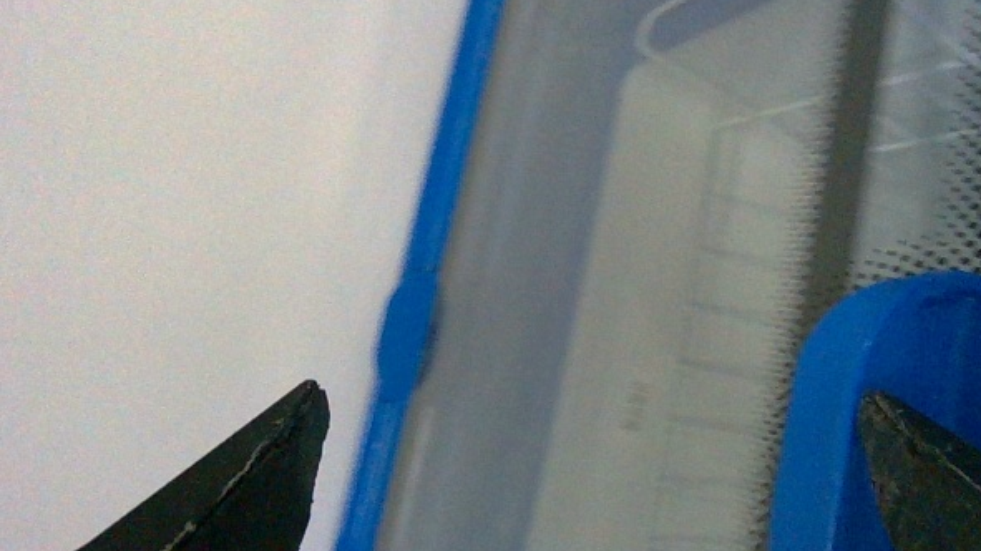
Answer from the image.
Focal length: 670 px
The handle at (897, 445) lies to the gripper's right.
